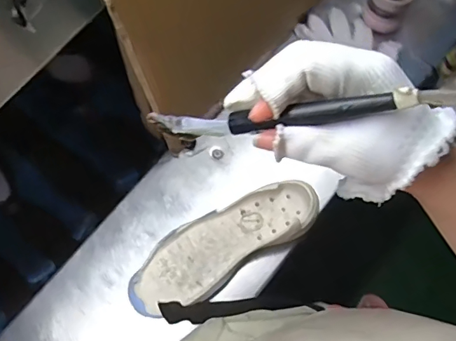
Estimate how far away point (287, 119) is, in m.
0.276
